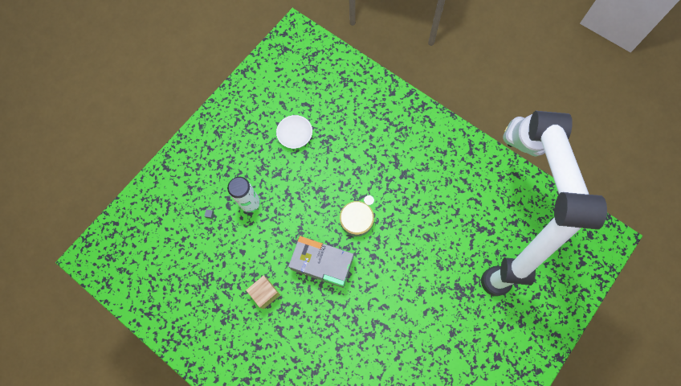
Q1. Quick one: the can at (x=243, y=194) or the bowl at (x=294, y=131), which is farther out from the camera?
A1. The bowl

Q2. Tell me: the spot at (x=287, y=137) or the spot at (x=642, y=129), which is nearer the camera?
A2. The spot at (x=287, y=137)

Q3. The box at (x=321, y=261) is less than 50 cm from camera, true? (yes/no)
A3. No

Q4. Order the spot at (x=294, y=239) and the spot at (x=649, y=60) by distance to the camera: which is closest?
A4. The spot at (x=294, y=239)

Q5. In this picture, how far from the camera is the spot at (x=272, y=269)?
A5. About 122 cm

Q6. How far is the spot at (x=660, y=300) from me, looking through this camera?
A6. About 190 cm

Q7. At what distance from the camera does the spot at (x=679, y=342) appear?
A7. About 185 cm

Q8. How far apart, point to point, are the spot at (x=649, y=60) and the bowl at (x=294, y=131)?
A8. About 180 cm

